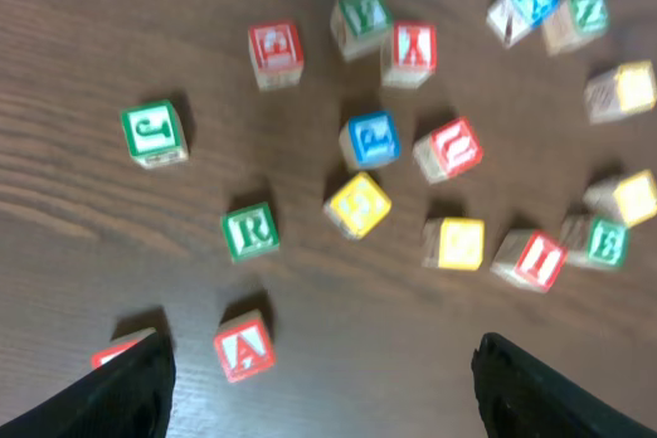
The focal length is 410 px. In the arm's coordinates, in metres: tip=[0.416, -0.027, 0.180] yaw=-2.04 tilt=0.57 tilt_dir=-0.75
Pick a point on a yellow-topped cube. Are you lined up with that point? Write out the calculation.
Yellow-topped cube: pixel (636, 194)
Going straight down, the gripper lands at: (270, 284)
Error right in the image ≈ 0.260 m
Error up in the image ≈ 0.067 m
Image right, in the arm's axes = (cos(yaw), sin(yaw)) = (cos(-2.04), sin(-2.04)) = (-0.452, -0.892)
Image up, in the arm's axes = (-sin(yaw), cos(yaw)) = (0.892, -0.452)
Move = error right × image right + error up × image up = 0.260 × (-0.452, -0.892) + 0.067 × (0.892, -0.452) = (-0.058, -0.262) m
New position = tip + move = (0.416, -0.027) + (-0.058, -0.262) = (0.358, -0.289) m
Distance to move = √((-0.058)² + (-0.262)²) = 0.268 m
Lined up (within 0.02 m)? 0.268 ≥ 0.02, so no
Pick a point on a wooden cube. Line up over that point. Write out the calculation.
Wooden cube: pixel (359, 205)
Going straight down, the gripper lands at: (270, 284)
Error right in the image ≈ 0.053 m
Error up in the image ≈ 0.052 m
Image right, in the arm's axes = (cos(yaw), sin(yaw)) = (cos(-2.04), sin(-2.04)) = (-0.452, -0.892)
Image up, in the arm's axes = (-sin(yaw), cos(yaw)) = (0.892, -0.452)
Move = error right × image right + error up × image up = 0.053 × (-0.452, -0.892) + 0.052 × (0.892, -0.452) = (0.022, -0.071) m
New position = tip + move = (0.416, -0.027) + (0.022, -0.071) = (0.438, -0.098) m
Distance to move = √(0.022² + (-0.071)²) = 0.074 m
Lined up already (within 0.02 m)? 0.074 ≥ 0.02, so no
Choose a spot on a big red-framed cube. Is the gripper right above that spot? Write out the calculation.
Big red-framed cube: pixel (275, 47)
Going straight down, the gripper lands at: (270, 284)
Error right in the image ≈ -0.003 m
Error up in the image ≈ 0.152 m
Image right, in the arm's axes = (cos(yaw), sin(yaw)) = (cos(-2.04), sin(-2.04)) = (-0.452, -0.892)
Image up, in the arm's axes = (-sin(yaw), cos(yaw)) = (0.892, -0.452)
Move = error right × image right + error up × image up = -0.003 × (-0.452, -0.892) + 0.152 × (0.892, -0.452) = (0.137, -0.066) m
New position = tip + move = (0.416, -0.027) + (0.137, -0.066) = (0.553, -0.093) m
Distance to move = √(0.137² + (-0.066)²) = 0.152 m
Lined up (within 0.02 m)? 0.152 ≥ 0.02, so no
